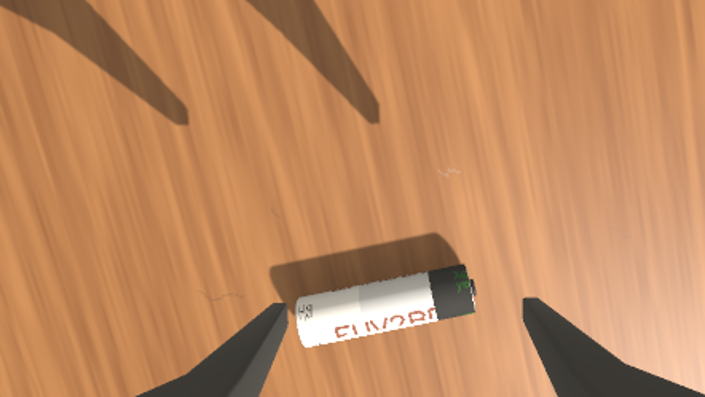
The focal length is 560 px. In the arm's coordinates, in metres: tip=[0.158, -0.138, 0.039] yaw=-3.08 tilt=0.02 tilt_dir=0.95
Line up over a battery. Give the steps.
Battery: pixel (385, 305)
Going straight down, the gripper lands at: (405, 244)
Offset right in the image ≈ -0.006 m
Offset up in the image ≈ -0.013 m
Image right, in the arm's axes = (cos(yaw), sin(yaw)) = (cos(-3.08), sin(-3.08)) = (-0.998, -0.062)
Image up, in the arm's axes = (-sin(yaw), cos(yaw)) = (0.062, -0.998)
Move = offset right × image right + offset up × image up = -0.006 × (-0.998, -0.062) + (-0.013) × (0.062, -0.998) = (0.005, 0.013) m
Goal = tip + move = (0.158, -0.138) + (0.005, 0.013) = (0.163, -0.125) m
Length of the move = √(0.005² + 0.013²) = 0.014 m
Lined up to begin with (within 0.02 m)? 0.014 < 0.02, so yes
